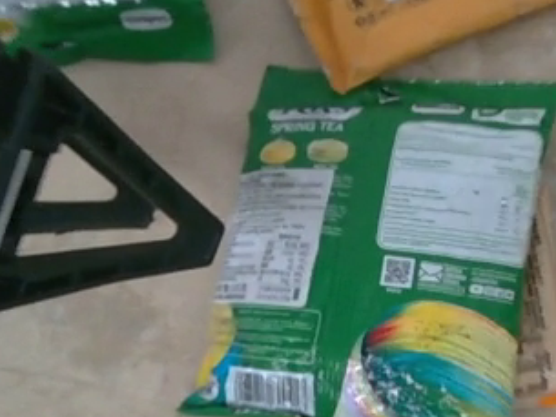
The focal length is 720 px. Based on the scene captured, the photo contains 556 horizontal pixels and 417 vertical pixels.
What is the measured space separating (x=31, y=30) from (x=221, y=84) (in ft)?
0.302

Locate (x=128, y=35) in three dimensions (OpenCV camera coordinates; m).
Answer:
(-0.069, -0.080, 0.359)

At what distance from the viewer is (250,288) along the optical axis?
11.33 inches

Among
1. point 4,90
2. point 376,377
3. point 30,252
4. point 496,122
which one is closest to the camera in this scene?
point 4,90

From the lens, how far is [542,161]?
1.009ft

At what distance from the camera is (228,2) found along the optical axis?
1.201 feet

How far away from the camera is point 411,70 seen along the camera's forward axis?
1.096ft

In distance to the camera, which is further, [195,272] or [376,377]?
[195,272]

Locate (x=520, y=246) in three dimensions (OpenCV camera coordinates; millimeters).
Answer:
(92, 14, 264)

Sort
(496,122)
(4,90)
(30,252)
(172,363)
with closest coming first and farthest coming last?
(4,90)
(496,122)
(172,363)
(30,252)

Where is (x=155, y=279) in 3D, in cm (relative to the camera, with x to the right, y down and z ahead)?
(-5.4, 3.2, 32.5)

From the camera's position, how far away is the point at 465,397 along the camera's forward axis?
9.69 inches

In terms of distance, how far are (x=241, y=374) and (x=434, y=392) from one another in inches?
2.98

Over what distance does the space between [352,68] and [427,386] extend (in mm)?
145

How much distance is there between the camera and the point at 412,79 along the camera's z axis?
1.093 feet

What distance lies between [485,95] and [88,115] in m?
0.181

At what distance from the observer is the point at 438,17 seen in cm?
31.7

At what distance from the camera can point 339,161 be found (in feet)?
0.973

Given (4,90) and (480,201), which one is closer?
(4,90)

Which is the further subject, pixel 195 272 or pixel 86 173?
pixel 86 173

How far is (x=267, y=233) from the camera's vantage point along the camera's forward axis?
29.6 centimetres

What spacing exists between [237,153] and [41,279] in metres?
0.160

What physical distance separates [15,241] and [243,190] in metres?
0.136
